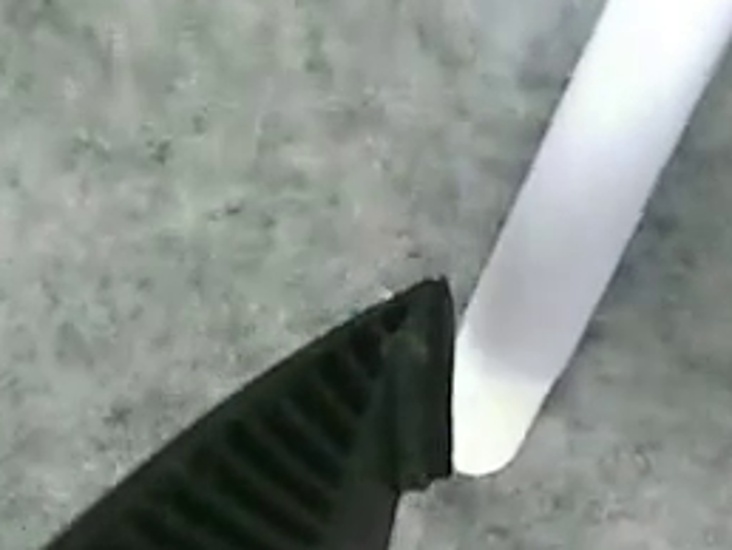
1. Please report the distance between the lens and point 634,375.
5.7 in
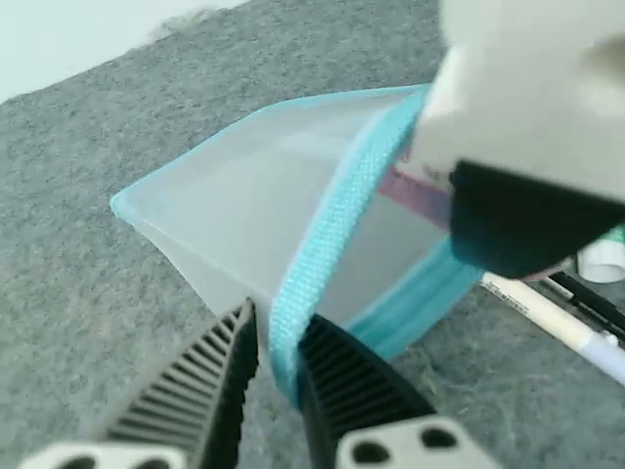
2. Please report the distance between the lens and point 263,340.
5.0 in
